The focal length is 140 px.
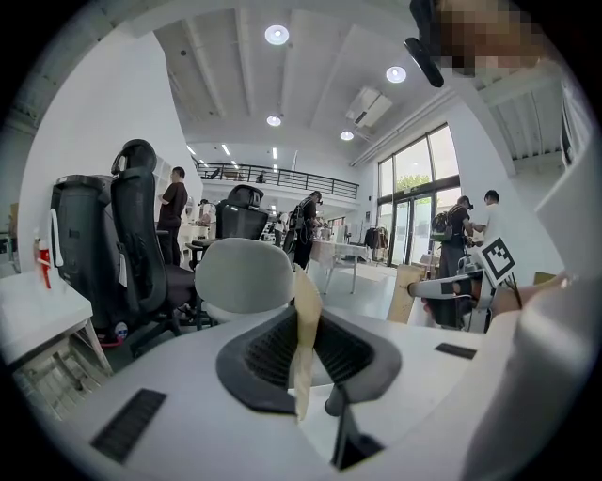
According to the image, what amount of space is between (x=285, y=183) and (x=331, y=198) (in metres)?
1.925

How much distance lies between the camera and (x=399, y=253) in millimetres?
4091

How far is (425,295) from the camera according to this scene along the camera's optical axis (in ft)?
0.562

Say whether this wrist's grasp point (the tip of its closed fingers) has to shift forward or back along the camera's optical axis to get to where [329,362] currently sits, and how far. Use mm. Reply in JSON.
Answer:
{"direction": "back", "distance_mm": 35}

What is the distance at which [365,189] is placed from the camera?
5336 millimetres

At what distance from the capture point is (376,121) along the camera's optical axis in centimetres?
371.3

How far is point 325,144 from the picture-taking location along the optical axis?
5043 millimetres

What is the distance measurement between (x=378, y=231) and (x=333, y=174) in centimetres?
298.6

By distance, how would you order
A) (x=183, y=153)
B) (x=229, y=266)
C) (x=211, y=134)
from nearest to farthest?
(x=229, y=266), (x=183, y=153), (x=211, y=134)

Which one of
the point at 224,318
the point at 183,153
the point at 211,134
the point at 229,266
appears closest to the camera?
the point at 229,266

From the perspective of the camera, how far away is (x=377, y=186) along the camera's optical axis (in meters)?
4.942

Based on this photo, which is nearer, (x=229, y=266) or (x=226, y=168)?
(x=229, y=266)

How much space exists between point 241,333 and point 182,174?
8.118 ft

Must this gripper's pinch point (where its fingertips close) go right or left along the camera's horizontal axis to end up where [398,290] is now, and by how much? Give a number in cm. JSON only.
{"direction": "right", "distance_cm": 17.1}

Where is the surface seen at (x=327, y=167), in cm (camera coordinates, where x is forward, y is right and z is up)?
(547.3, 114.0, 299.1)

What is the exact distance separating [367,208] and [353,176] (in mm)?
1644

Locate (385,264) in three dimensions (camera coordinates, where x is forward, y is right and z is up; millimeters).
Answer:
(4573, 3014, -892)

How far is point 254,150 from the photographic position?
197.03 inches

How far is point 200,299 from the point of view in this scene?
547 mm

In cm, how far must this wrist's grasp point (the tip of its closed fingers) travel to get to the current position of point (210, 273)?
44.2

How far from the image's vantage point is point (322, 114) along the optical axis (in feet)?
13.327

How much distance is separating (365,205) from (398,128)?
299.9cm

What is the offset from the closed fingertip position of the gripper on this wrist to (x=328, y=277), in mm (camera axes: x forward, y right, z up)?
(1803, 386, -478)

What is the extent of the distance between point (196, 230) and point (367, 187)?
5.964 m

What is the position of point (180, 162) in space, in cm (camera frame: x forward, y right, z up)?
(218.5, -246.8, 157.7)

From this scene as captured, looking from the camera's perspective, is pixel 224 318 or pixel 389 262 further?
pixel 389 262
